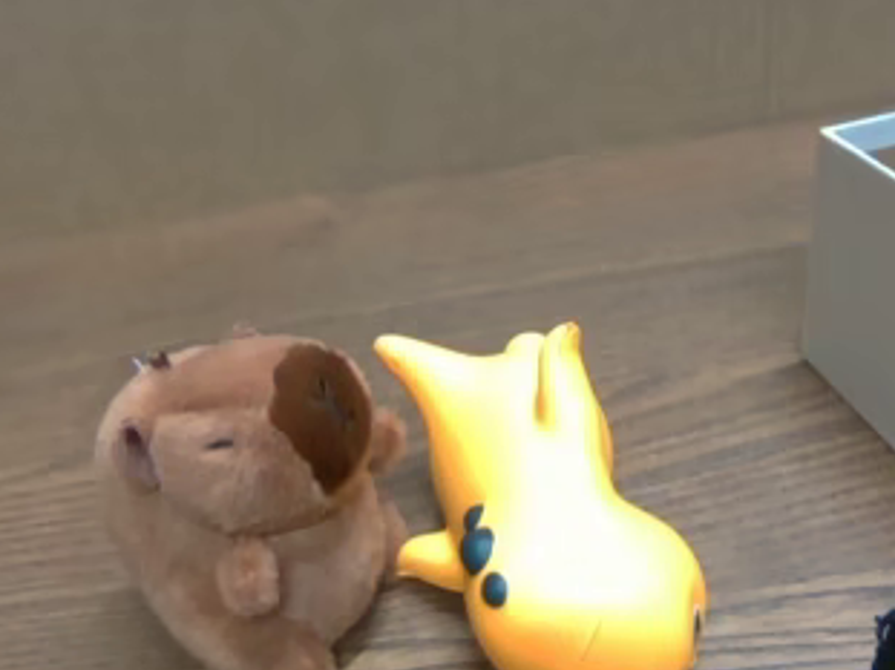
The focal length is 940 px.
In a list sorted by decreasing x-coordinate, would an object exactly at the image centre come before or after the brown plush animal? -> before
Asked which side of the brown plush animal the yellow toy is on, which answer would be a lie, left or right? -> left
Which side of the photo, bottom or top, should a crop start from so that the yellow toy disappears before the brown plush animal? -> bottom
